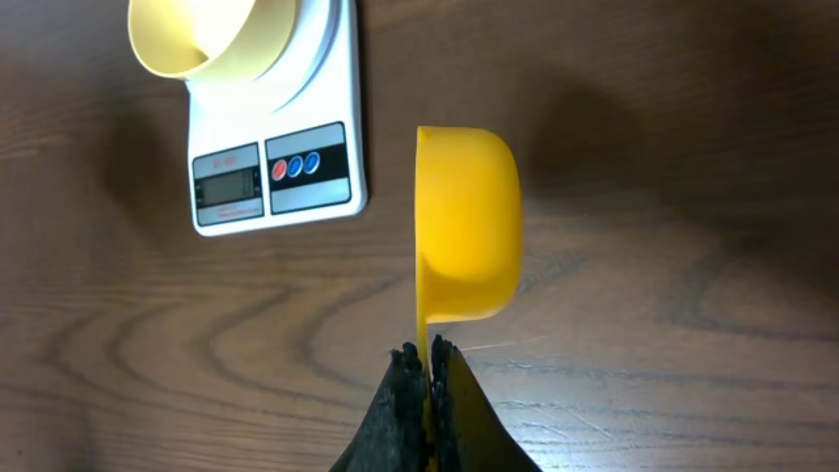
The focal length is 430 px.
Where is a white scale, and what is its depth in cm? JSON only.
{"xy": [275, 157], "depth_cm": 30.1}
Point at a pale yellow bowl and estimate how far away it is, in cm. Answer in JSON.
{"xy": [202, 39], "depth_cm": 30.8}
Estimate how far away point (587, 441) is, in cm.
22.1
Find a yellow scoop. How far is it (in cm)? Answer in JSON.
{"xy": [467, 197], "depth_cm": 10.0}
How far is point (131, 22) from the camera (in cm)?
28.1
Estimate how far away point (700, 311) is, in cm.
20.9
